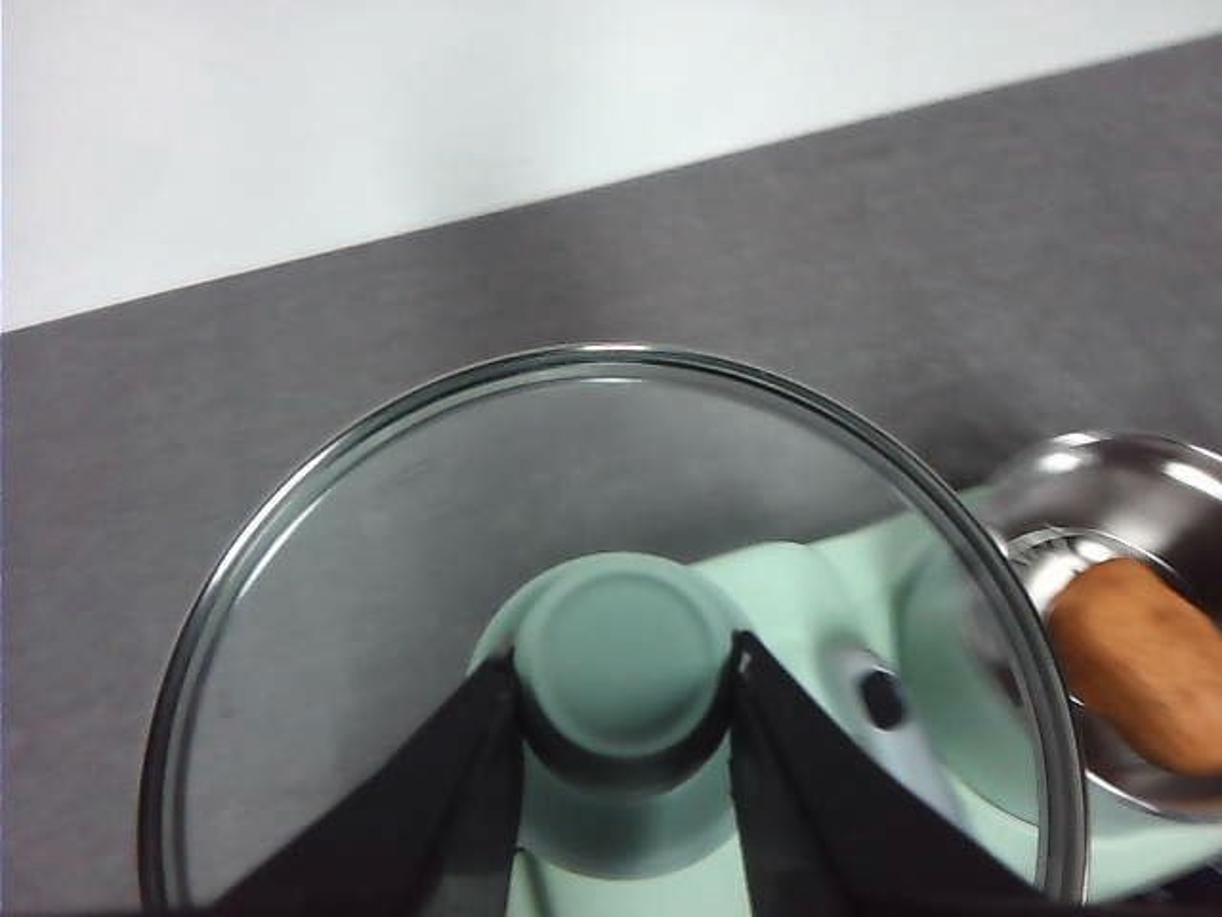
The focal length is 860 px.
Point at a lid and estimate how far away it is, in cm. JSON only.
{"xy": [642, 505], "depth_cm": 48.4}
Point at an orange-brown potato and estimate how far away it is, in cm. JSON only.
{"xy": [1138, 650], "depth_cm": 33.1}
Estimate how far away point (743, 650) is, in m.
0.113
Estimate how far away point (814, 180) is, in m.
0.622
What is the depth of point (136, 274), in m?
0.555
